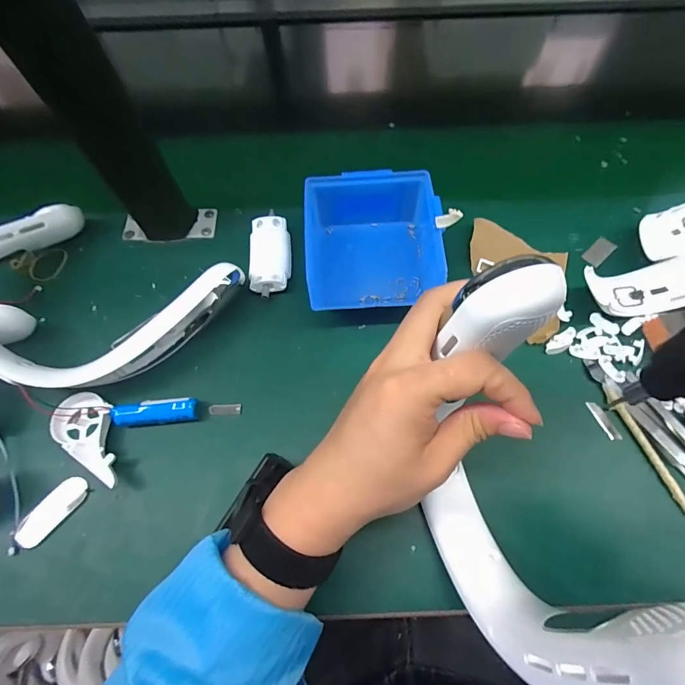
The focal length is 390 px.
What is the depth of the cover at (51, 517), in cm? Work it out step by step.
Edges: (17, 545), (85, 479)
Real size ≈ 7.9 cm
Size in the image = √((85 - 17)² + (545 - 479)²) = 95 px
Distance = focal length × real size / size in the image = 390 × 7.9 / 95 = 32.4 cm
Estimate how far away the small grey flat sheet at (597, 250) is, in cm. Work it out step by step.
Edges: (587, 263), (610, 241)
Real size ≈ 3.5 cm
Size in the image = √((610 - 587)² + (263 - 241)²) = 32 px
Distance = focal length × real size / size in the image = 390 × 3.5 / 32 = 42.7 cm
